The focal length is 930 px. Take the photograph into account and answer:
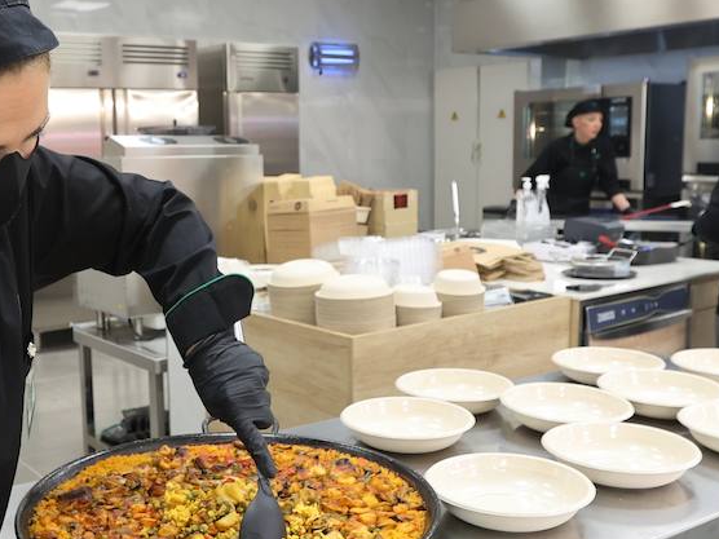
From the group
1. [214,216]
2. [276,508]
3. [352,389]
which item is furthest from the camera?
[214,216]

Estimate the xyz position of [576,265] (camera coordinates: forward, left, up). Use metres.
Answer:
(3.88, -0.88, 0.01)

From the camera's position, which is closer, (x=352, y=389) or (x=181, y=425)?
(x=352, y=389)

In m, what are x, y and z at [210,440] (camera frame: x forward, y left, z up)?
(1.59, 0.26, -0.30)

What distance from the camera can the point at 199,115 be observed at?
8.19 metres

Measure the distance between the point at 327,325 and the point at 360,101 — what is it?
745cm

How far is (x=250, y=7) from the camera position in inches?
353

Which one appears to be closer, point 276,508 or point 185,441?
point 276,508

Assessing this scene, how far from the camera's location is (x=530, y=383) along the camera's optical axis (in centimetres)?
197

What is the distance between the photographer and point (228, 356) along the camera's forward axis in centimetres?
144

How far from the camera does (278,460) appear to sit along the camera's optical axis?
4.82ft

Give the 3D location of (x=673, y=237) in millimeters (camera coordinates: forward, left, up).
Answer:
(5951, -1956, 189)

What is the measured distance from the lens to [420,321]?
2.88 m

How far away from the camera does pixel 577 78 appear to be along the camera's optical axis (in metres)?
8.23

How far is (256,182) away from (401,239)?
5.90ft

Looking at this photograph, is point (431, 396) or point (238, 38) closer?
point (431, 396)

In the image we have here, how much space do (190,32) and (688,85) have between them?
442 centimetres

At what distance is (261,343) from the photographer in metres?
3.05

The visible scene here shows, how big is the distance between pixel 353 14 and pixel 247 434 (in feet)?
29.4

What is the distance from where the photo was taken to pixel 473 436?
1.76m

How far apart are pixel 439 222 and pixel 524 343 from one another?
698cm

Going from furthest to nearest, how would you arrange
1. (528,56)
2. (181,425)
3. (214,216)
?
(528,56) > (214,216) > (181,425)

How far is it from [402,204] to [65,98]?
3.80m
